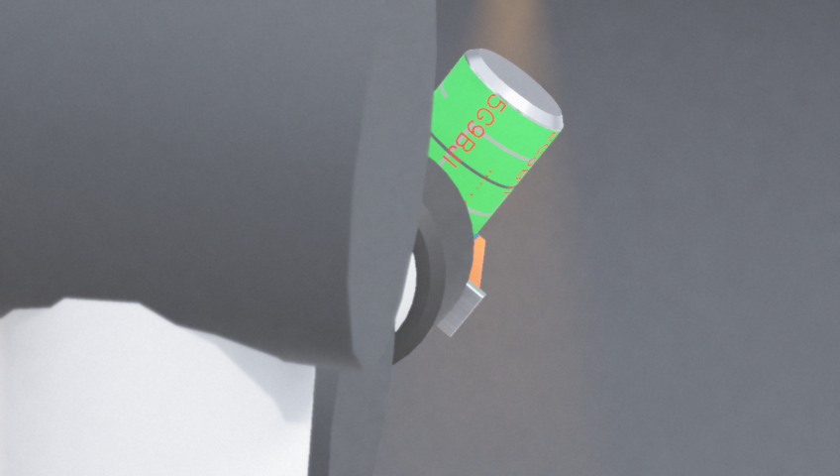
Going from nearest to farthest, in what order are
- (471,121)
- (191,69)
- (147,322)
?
(191,69) < (147,322) < (471,121)

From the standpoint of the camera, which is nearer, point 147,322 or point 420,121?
point 147,322

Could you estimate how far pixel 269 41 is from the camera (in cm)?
32.2

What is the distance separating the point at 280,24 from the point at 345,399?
16.1 cm

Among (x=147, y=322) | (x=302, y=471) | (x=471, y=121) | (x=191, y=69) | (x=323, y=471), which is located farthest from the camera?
(x=471, y=121)

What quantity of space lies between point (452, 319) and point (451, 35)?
2.44m

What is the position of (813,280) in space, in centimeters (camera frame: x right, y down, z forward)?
(56.8, 6.1, 247.9)

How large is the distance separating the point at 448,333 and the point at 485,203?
0.08 metres

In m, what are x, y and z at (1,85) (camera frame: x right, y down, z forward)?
(-0.080, -0.029, 0.327)

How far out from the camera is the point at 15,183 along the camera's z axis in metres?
0.33

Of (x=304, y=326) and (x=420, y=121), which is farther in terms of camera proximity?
(x=420, y=121)

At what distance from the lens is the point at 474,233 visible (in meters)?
0.75

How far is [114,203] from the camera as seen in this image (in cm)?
32.6

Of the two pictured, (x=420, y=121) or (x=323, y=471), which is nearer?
(x=420, y=121)

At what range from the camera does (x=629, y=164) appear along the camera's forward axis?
2.73 meters

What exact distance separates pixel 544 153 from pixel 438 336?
518 mm

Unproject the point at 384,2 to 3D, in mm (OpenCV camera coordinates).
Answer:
(-7, -45, 325)

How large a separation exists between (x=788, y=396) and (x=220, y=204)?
6.618 ft

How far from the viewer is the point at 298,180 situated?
0.32 metres

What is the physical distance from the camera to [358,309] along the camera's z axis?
338 millimetres

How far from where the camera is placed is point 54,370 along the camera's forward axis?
350 millimetres

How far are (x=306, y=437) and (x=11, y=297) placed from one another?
72 millimetres

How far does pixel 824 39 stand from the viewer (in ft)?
10.19
